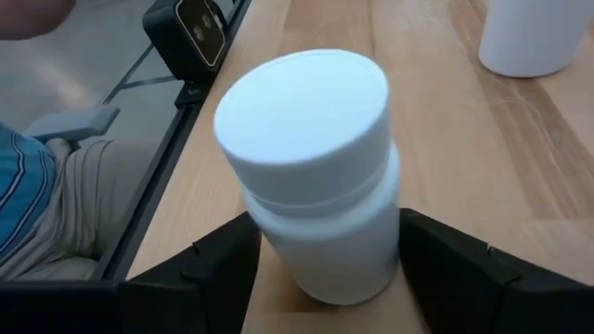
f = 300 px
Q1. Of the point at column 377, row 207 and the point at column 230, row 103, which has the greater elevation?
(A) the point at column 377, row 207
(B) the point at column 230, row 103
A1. (B)

